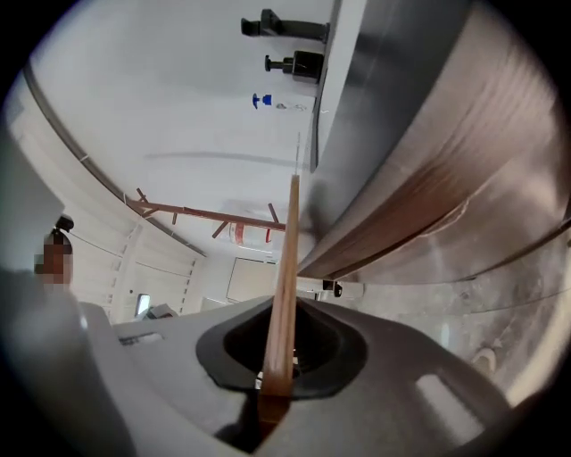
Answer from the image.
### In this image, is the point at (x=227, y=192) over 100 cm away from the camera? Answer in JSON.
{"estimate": false}

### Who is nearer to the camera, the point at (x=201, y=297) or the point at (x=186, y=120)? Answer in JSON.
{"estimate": "point at (x=186, y=120)"}

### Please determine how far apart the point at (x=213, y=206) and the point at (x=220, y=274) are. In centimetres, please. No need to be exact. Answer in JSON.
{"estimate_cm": 253}

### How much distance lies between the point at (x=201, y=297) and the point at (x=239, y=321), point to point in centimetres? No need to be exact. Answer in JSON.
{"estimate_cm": 384}

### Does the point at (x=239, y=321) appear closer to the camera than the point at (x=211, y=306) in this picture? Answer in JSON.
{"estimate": true}

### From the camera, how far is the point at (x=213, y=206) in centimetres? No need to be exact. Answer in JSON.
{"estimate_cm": 106}

